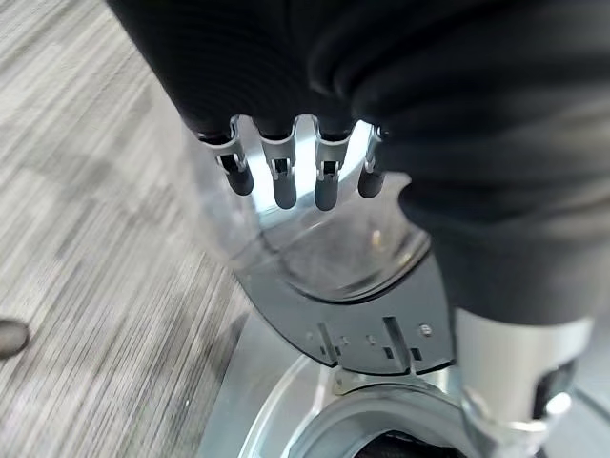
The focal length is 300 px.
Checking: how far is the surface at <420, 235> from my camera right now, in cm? Approximately 24.3 centimeters.
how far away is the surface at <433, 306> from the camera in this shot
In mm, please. Approximately 248 millimeters.
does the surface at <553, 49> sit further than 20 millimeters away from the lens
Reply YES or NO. YES.
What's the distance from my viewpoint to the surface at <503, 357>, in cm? Approximately 8.1 centimeters.
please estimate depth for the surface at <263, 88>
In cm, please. Approximately 8.2 centimeters.
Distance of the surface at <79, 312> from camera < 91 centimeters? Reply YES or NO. YES.
